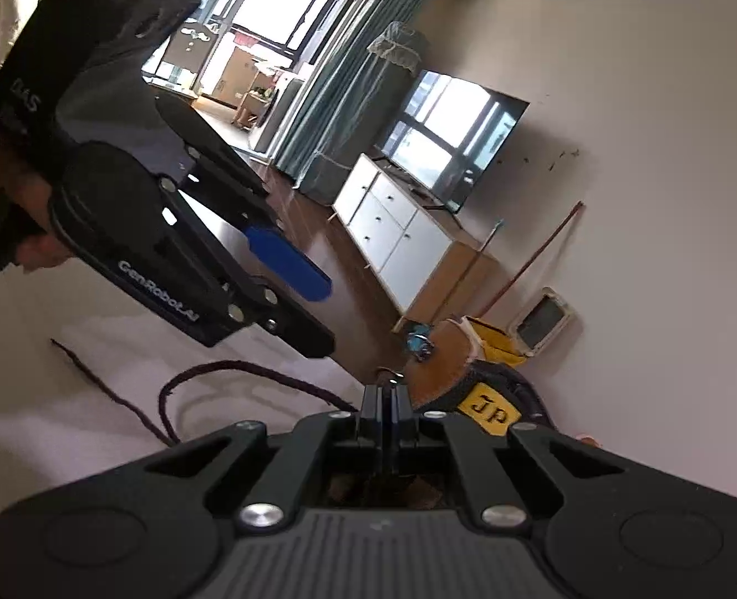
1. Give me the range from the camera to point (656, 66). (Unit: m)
1.41 m
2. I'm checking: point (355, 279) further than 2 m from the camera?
Yes
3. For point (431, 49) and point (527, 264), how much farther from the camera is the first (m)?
1.20 m
